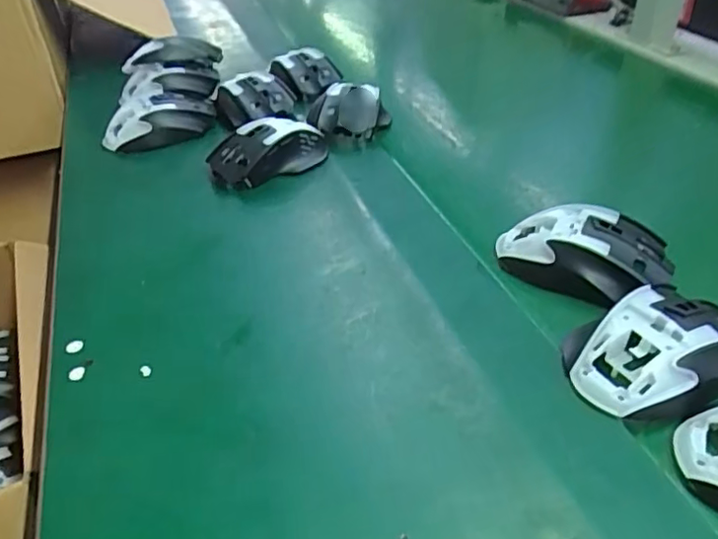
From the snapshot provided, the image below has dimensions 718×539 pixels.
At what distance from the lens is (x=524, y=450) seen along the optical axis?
312 mm

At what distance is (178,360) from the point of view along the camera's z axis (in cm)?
38.2

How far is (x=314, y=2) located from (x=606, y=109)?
607mm

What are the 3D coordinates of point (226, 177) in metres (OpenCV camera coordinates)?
(-0.118, -0.082, 0.534)

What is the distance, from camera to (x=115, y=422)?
0.35 m

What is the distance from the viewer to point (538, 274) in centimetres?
41.3

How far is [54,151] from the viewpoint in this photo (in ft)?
2.56

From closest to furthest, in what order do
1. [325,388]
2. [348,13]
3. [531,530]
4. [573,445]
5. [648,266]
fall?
[531,530] < [573,445] < [325,388] < [648,266] < [348,13]

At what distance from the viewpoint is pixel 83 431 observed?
34.8 centimetres

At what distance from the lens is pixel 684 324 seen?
1.082ft

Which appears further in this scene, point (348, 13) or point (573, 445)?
point (348, 13)

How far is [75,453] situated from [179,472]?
6.5 centimetres

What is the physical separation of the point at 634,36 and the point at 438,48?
36.0 centimetres

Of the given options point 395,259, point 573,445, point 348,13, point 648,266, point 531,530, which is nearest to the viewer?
point 531,530

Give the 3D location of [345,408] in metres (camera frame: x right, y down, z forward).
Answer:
(-0.008, 0.079, 0.344)

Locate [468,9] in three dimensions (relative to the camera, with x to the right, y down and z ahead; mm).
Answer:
(180, -426, 984)

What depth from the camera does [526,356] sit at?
0.36 m

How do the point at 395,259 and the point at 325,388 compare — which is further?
the point at 395,259

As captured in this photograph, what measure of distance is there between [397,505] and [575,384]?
0.12 meters

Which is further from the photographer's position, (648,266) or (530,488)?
(648,266)

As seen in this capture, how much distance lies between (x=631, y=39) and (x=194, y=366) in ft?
2.22

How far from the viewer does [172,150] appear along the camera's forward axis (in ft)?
1.91

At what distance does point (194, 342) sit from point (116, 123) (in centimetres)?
32.5
